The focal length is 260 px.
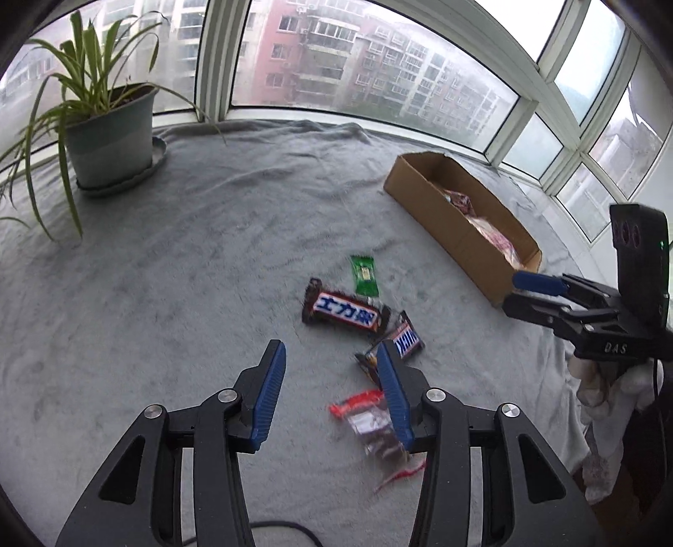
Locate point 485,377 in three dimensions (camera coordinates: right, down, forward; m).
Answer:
(0.169, 0.107, 0.234)

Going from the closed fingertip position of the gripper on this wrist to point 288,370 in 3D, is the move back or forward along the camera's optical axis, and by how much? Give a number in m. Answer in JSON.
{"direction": "forward", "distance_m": 0.059}

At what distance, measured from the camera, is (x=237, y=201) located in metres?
0.28

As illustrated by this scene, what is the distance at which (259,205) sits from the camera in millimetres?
284

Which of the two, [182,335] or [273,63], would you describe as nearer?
[182,335]

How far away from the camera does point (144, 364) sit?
0.503 ft

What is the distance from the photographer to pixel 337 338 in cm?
21.8

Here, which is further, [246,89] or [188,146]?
[246,89]

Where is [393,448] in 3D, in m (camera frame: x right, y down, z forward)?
(0.044, 0.120, 0.153)

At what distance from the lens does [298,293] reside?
0.23 meters

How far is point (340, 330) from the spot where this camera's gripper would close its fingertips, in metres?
0.09

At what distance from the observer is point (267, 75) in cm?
36.1

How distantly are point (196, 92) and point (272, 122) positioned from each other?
0.537ft

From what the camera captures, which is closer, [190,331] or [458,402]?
[458,402]

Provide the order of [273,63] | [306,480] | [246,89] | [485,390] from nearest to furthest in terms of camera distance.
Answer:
[306,480], [485,390], [273,63], [246,89]

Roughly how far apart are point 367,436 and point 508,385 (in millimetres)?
197

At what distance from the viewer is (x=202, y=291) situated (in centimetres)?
20.4

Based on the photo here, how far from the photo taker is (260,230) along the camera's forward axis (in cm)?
26.2

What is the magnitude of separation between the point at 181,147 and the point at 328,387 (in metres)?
0.39

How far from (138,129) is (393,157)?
0.45 meters

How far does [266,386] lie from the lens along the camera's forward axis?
0.08 m

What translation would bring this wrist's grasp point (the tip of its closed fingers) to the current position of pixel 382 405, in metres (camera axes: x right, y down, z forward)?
(0.038, 0.060, 0.046)

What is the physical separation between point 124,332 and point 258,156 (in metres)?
0.30

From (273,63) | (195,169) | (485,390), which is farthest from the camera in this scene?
(273,63)

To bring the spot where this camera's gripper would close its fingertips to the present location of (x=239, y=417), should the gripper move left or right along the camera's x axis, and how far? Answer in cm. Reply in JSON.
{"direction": "left", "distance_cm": 2.9}

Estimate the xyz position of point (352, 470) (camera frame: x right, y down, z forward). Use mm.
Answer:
(16, 141, 155)

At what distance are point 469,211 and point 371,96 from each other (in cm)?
34.5
